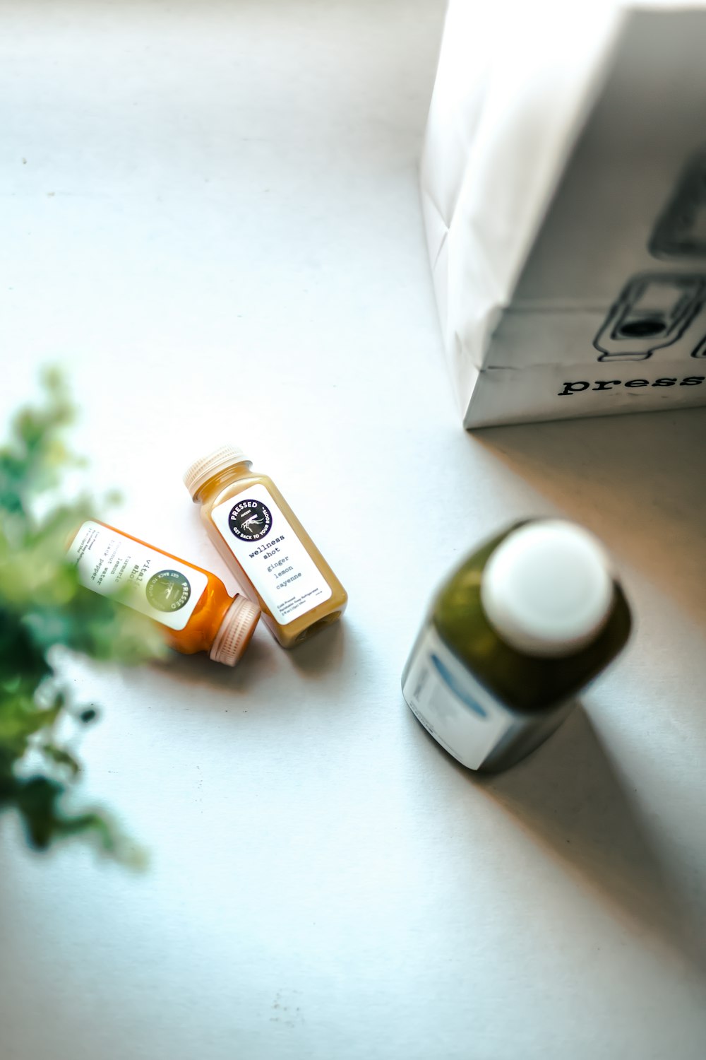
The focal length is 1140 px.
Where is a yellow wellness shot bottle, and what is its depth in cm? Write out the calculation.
Pixel: (265, 545)
Opposite edges: (205, 456), (320, 627)
Span in the image = √((320 - 205)² + (627 - 456)²) = 206 px
True span ≈ 9.7 cm
Distance = focal length · true span / span in the image = 1140 · 9.7 / 206 = 53.7 cm
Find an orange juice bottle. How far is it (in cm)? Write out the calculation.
Pixel: (165, 591)
Opposite edges: (74, 536), (248, 642)
Span in the image = √((248 - 74)² + (642 - 536)²) = 204 px
True span ≈ 9.3 cm
Distance = focal length · true span / span in the image = 1140 · 9.3 / 204 = 52.0 cm
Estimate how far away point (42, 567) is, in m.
0.379
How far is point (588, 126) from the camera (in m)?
0.424
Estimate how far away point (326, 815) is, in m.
0.531
